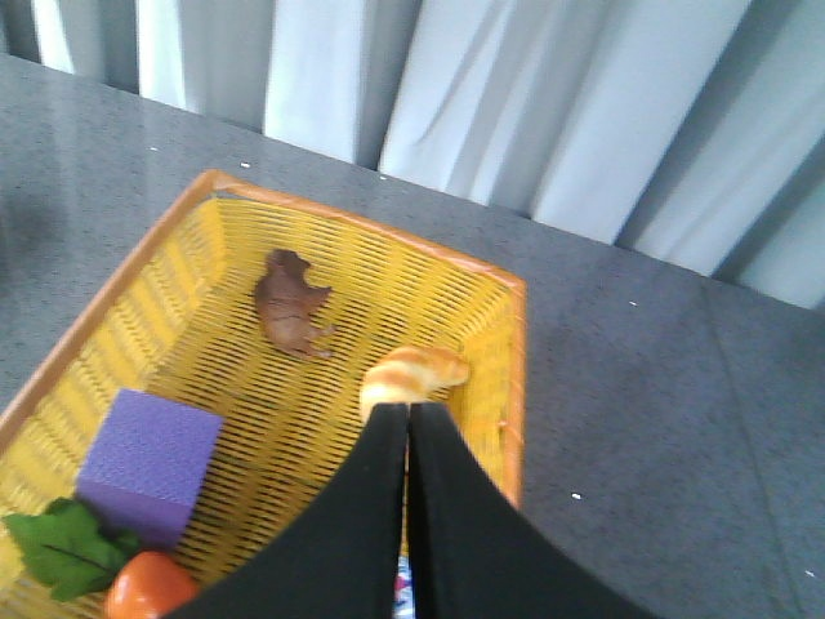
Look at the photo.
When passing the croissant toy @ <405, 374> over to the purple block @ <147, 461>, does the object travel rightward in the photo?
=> no
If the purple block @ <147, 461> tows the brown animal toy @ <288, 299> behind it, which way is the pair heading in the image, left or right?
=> left
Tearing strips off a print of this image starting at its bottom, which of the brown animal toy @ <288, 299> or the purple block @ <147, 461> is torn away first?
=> the purple block
